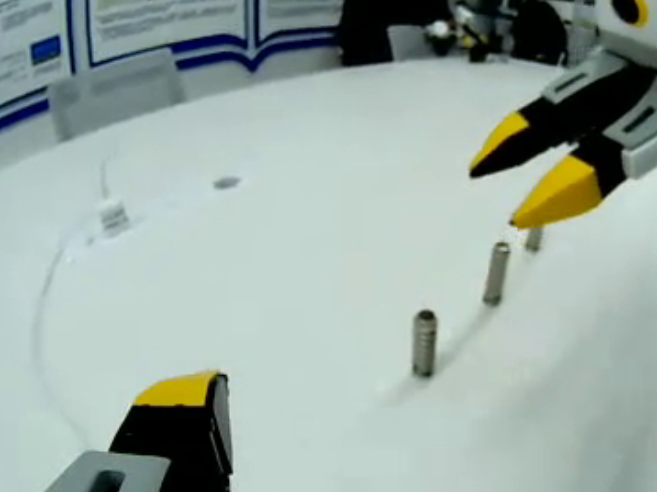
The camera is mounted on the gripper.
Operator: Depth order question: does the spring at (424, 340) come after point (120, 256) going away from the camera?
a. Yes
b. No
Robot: b
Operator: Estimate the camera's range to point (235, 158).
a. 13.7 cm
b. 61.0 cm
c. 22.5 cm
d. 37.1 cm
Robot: b
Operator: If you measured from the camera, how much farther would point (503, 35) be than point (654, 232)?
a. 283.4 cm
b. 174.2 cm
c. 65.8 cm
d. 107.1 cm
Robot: b
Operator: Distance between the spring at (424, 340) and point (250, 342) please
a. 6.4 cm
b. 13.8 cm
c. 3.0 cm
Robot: b
